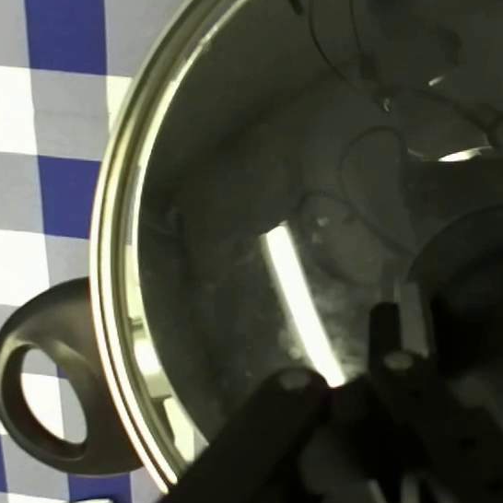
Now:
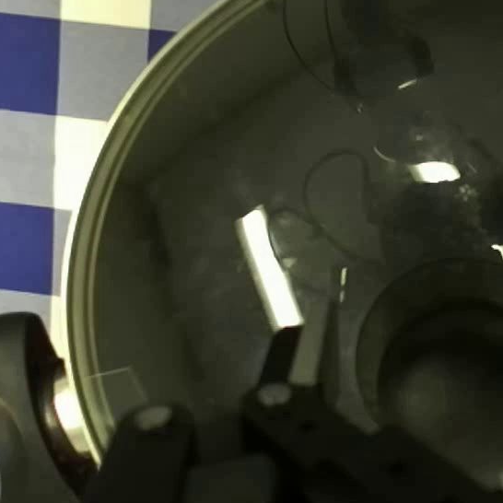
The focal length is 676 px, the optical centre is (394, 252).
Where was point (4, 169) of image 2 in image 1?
[63, 128]
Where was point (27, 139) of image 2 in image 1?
[82, 99]
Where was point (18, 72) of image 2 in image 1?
[69, 34]
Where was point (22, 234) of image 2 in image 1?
[84, 187]
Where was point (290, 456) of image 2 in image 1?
on the gripper
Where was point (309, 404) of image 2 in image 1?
on the gripper
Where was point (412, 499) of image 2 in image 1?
on the gripper
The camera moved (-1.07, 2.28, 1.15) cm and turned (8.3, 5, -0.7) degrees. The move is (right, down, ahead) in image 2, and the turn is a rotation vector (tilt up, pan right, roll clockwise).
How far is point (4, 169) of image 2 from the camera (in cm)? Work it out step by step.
Same point in image 1: (63, 128)
Lens distortion: small
With the camera's turn undone = (63, 128) rotated by (-8.3, -5, 0.7) degrees = (-6, 219)
Parallax in y = 219 - 169 = 50 px
Pixels from centre = 219 - 252 = -33 px
Depth = (focal length * move down - pixels from centre * move ahead) / parallax = (676 * 2.28 - (-33) * 1.15) / 50 = (1541.28 - (-37.95)) / 50 = 1579.23 / 50 = 31.6 cm
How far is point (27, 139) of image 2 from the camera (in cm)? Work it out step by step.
Same point in image 1: (82, 99)
Lens distortion: small
With the camera's turn undone = (82, 99) rotated by (-8.3, -5, 0.7) degrees = (17, 191)
Parallax in y = 191 - 139 = 52 px
Pixels from centre = 191 - 252 = -61 px
Depth = (focal length * move down - pixels from centre * move ahead) / parallax = (676 * 2.28 - (-61) * 1.15) / 52 = (1541.28 - (-70.15)) / 52 = 1611.43 / 52 = 31.0 cm
